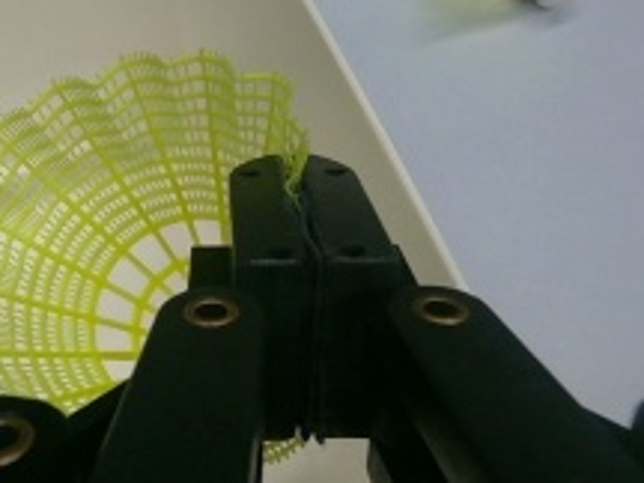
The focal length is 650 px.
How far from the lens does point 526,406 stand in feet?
0.21

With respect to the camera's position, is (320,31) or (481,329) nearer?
(481,329)

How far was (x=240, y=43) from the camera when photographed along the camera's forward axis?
195 mm

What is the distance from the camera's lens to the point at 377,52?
33.1 centimetres

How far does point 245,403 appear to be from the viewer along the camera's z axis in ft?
0.21

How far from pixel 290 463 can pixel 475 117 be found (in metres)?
0.19

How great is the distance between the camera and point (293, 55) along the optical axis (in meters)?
0.17

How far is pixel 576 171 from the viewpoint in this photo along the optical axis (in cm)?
33.9

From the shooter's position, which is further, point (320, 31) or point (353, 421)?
point (320, 31)

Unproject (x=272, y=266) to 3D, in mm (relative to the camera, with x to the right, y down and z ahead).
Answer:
(-7, 3, 86)

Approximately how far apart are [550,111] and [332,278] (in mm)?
292

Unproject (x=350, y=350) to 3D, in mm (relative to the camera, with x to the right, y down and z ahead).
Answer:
(3, 15, 88)

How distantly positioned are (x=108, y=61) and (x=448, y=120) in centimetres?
16.6

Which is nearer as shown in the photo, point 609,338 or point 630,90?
point 609,338

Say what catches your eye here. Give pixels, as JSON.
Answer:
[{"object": "yellow birdie", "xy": [90, 242]}]

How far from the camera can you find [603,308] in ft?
1.05

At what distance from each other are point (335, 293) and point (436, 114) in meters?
0.26

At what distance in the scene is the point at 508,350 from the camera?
0.07 metres
